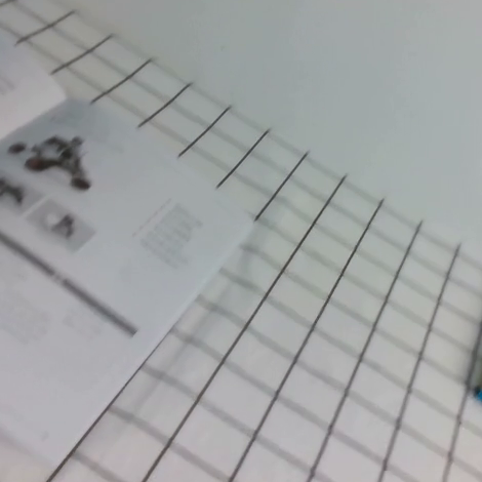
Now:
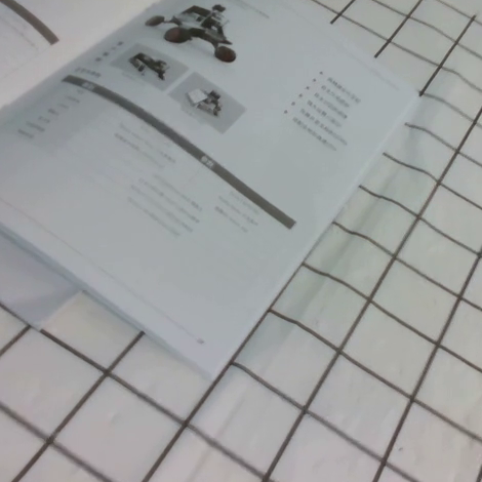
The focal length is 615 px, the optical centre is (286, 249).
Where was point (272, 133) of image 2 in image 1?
[122, 252]
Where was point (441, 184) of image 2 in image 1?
[266, 298]
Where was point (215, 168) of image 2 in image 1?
[66, 284]
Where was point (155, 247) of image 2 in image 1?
[2, 358]
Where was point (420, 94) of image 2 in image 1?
[255, 220]
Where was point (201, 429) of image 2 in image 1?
out of view
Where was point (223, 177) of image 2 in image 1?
[72, 293]
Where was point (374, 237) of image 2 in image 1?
[207, 343]
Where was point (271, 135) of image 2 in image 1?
[121, 254]
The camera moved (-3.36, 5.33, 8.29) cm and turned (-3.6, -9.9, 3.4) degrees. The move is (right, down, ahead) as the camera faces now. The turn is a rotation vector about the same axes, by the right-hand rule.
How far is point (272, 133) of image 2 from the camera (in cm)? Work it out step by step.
Match in image 1: (122, 252)
Lens distortion: small
Corrected for the turn = (122, 252) rotated by (3.6, 9.9, -3.4) degrees = (231, 220)
Shift in y = 220 - 133 = 87 px
Pixels from centre = 220 - 249 = -29 px
Depth = (focal length · move down - pixels from centre · move ahead) / shift = (615 · 5.33 - (-29) · 8.29) / 87 = (3277.95 - (-240.41)) / 87 = 3518.36 / 87 = 40.4 cm
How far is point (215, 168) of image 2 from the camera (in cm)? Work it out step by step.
Match in image 1: (66, 284)
Lens distortion: small
Corrected for the turn = (66, 284) rotated by (3.6, 9.9, -3.4) degrees = (181, 254)
Shift in y = 254 - 168 = 86 px
Pixels from centre = 254 - 249 = 5 px
Depth = (focal length · move down - pixels from centre · move ahead) / shift = (615 · 5.33 - 5 · 8.29) / 86 = (3277.95 - 41.45) / 86 = 3236.5 / 86 = 37.6 cm
